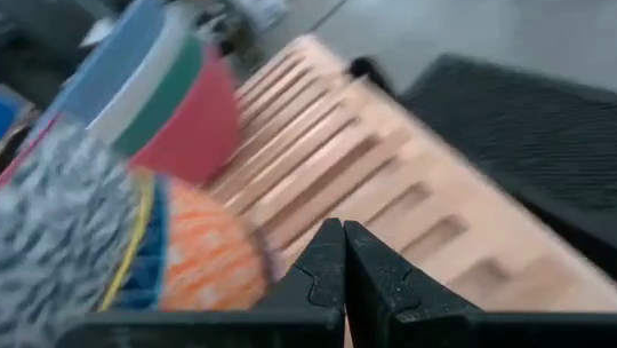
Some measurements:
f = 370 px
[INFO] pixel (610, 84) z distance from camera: 1160 millimeters
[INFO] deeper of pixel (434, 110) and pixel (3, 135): pixel (3, 135)
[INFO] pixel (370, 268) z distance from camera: 74 millimeters
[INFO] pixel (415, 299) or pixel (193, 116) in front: pixel (415, 299)
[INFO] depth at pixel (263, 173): 287 millimeters
